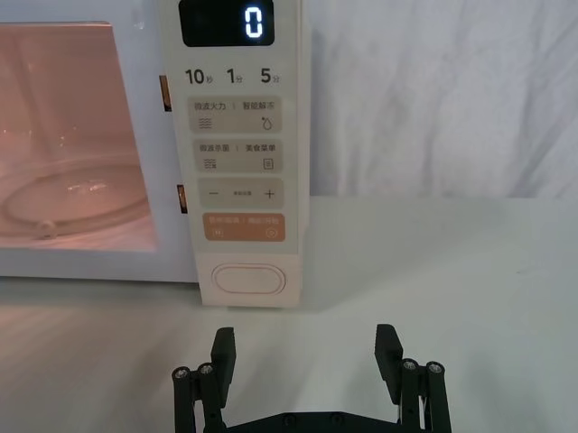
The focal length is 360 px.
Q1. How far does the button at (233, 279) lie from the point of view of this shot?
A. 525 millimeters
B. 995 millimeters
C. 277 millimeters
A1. C.

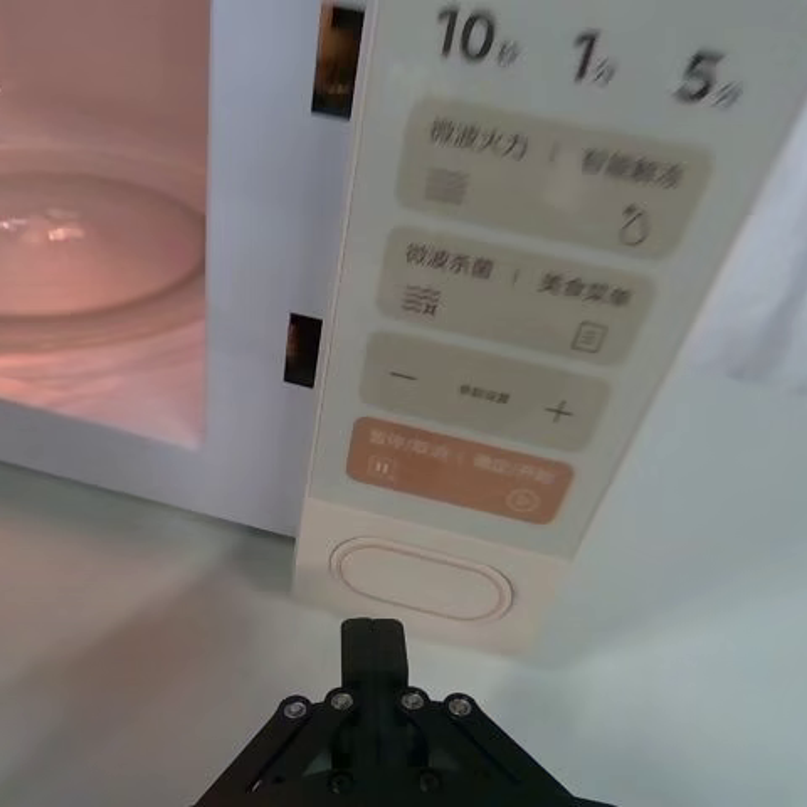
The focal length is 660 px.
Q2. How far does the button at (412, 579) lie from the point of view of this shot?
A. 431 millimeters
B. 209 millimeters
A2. B.

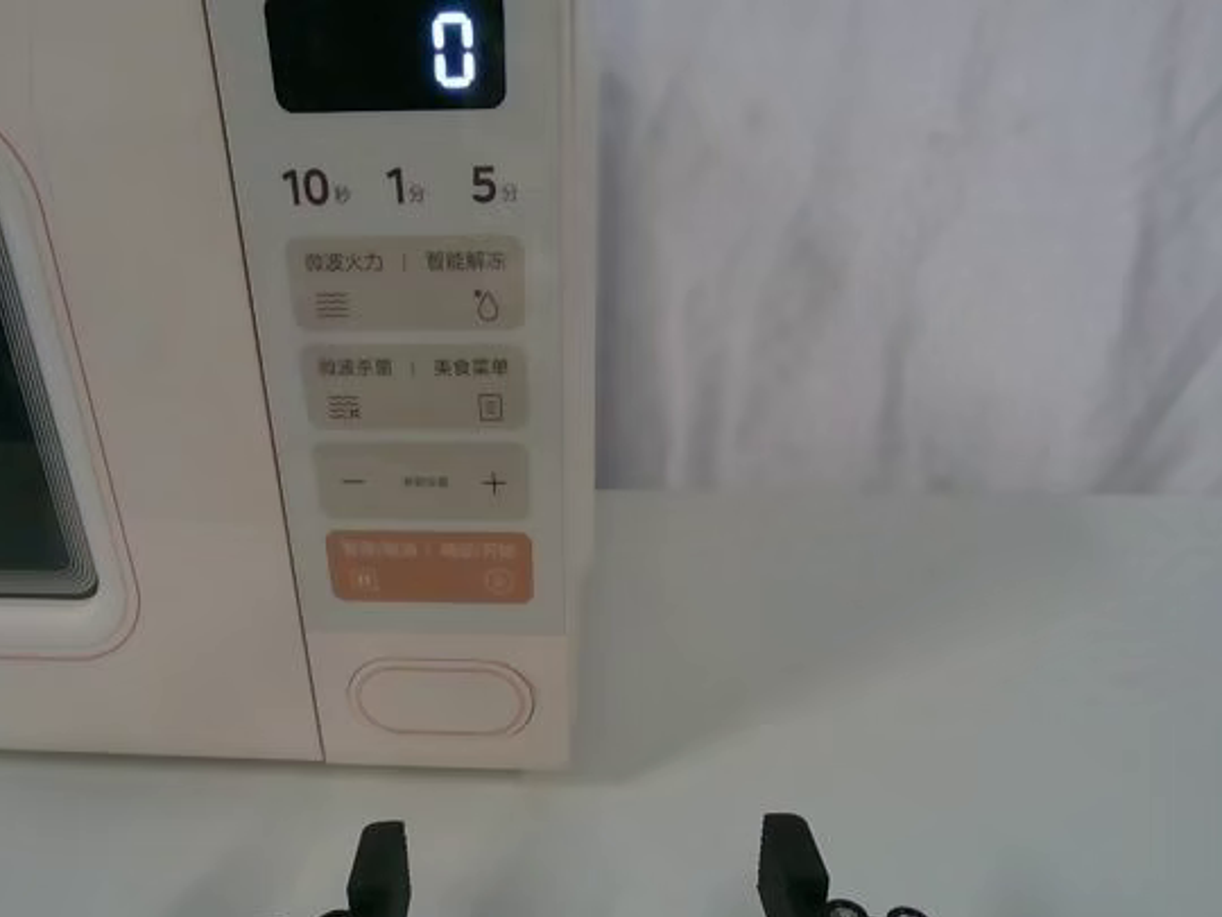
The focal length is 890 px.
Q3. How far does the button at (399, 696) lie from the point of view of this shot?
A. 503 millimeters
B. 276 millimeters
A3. B.

